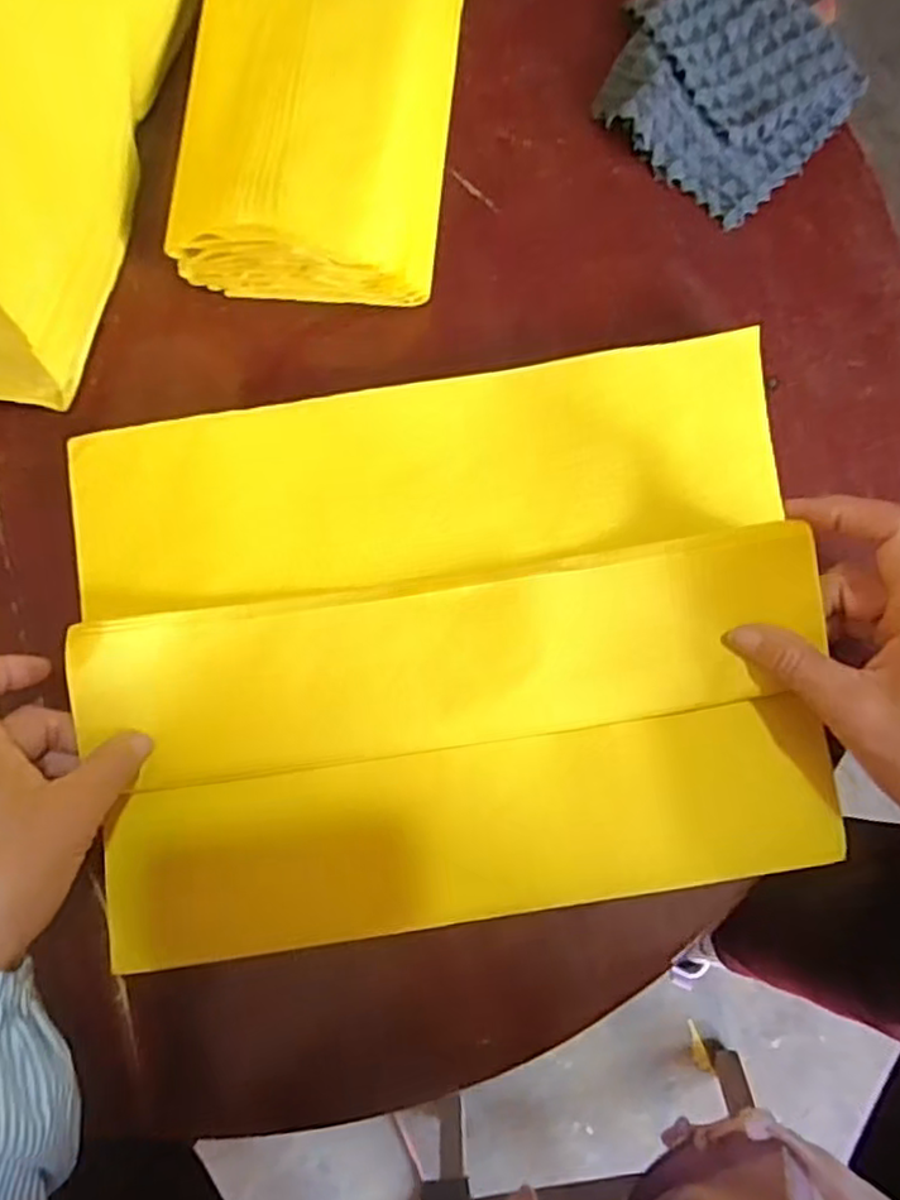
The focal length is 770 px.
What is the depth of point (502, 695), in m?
0.36
